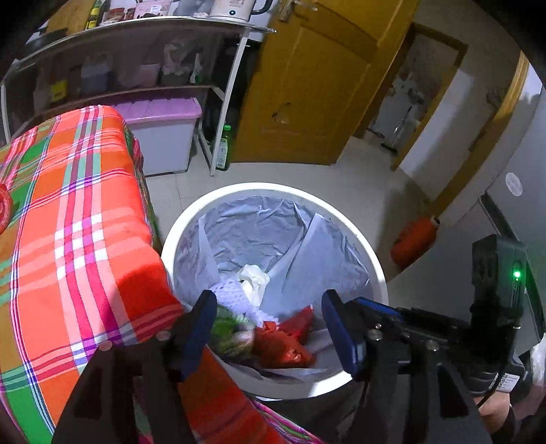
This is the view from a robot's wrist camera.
Which of the red wrapper at (283, 345) and the white round trash bin at (191, 219) is the camera farther from?

the red wrapper

how far away is the white round trash bin at (191, 219) from the yellow door at (307, 85)
Roughly is fine.

41in

Tell me the distance between the camera and the spot at (155, 249). Roughly is fine.

6in

So how far is the white crumpled tissue at (254, 278) from the green bottle at (224, 149)? Roughly is fine.

31in

What's the range from the camera to the white crumpled tissue at (254, 278)? Roughly is fine.

13in

